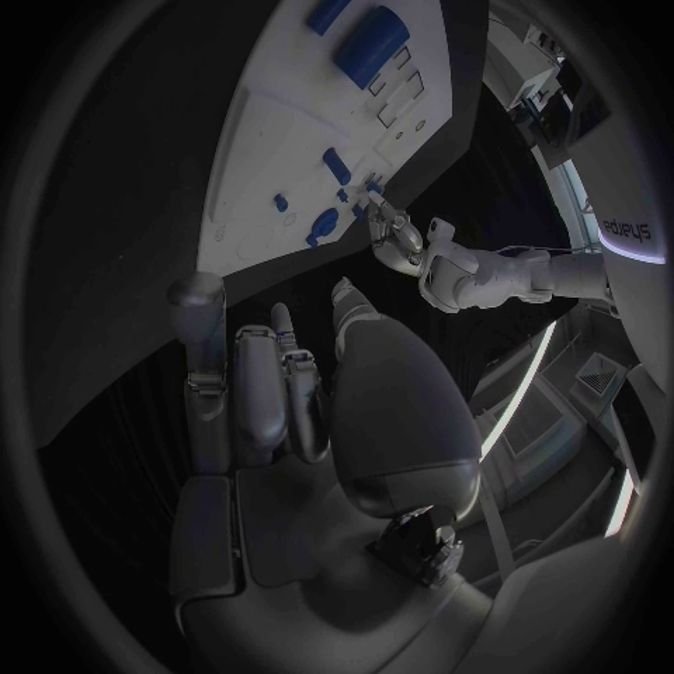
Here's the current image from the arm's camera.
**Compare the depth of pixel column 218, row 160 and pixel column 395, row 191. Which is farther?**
Pixel column 395, row 191

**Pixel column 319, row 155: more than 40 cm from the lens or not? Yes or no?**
No

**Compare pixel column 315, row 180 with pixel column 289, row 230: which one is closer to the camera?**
Pixel column 315, row 180

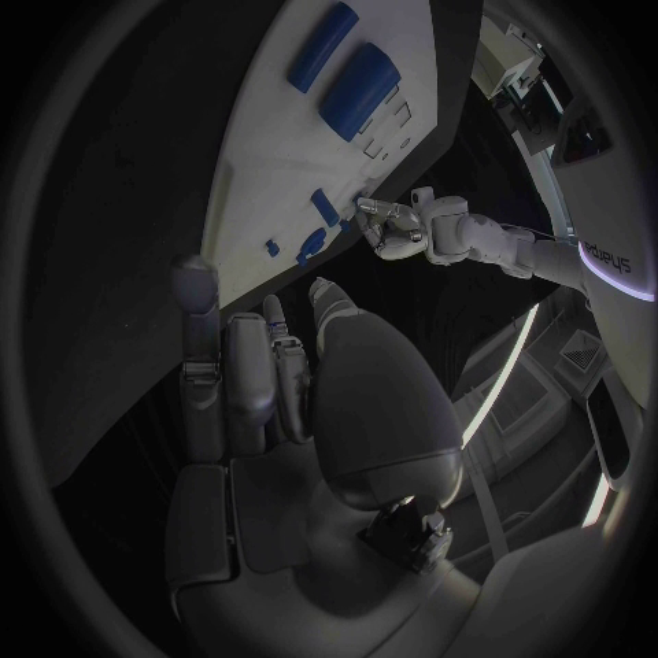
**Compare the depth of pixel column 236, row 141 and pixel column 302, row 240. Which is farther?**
Pixel column 302, row 240

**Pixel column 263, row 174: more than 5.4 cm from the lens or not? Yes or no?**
Yes

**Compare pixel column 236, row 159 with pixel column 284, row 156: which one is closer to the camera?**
Pixel column 236, row 159

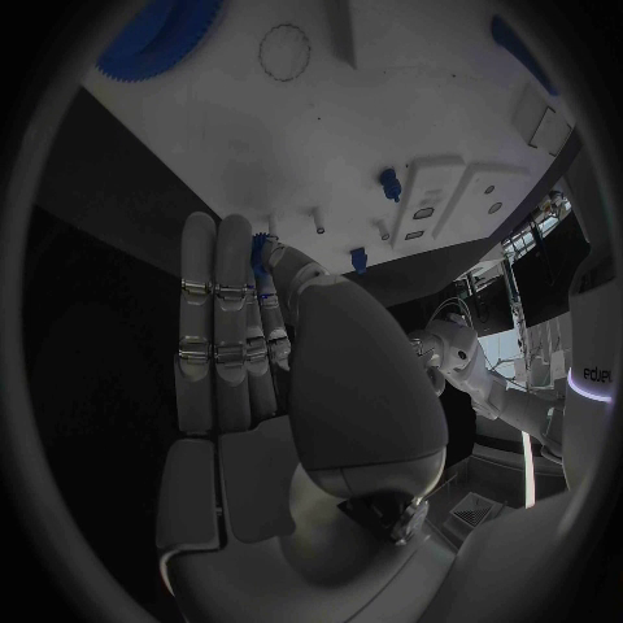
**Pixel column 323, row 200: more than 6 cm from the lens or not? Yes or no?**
Yes

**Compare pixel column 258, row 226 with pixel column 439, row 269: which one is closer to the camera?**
Pixel column 258, row 226

